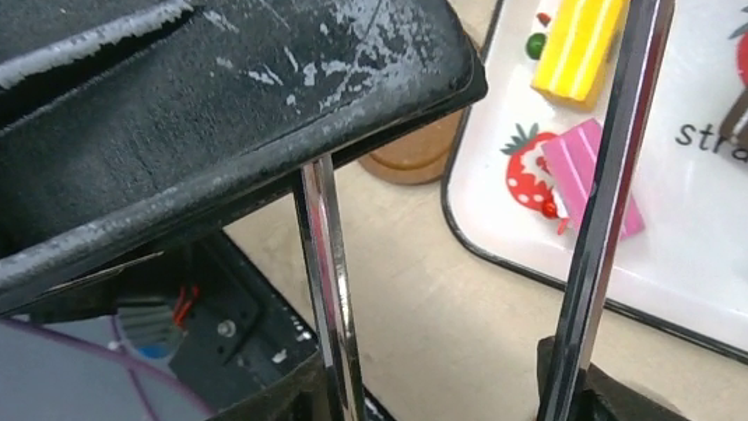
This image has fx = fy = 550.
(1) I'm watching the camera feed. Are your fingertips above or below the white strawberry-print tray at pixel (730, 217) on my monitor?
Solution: below
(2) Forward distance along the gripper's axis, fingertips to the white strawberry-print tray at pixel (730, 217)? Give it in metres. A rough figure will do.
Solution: 0.13
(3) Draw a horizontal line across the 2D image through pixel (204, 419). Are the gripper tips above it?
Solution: yes
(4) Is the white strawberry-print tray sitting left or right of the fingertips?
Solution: right
